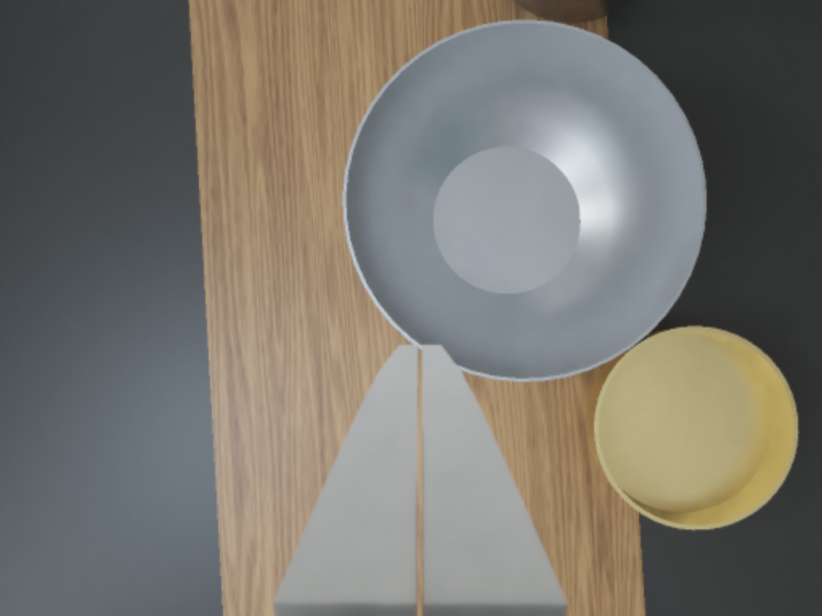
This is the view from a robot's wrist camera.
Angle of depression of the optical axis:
89 degrees
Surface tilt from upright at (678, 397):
90 degrees
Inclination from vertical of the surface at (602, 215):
54 degrees
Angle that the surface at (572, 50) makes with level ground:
80 degrees
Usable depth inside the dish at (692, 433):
2 cm
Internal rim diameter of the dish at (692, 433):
9 cm
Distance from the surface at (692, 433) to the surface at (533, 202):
13 cm
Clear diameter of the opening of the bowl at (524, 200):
14 cm
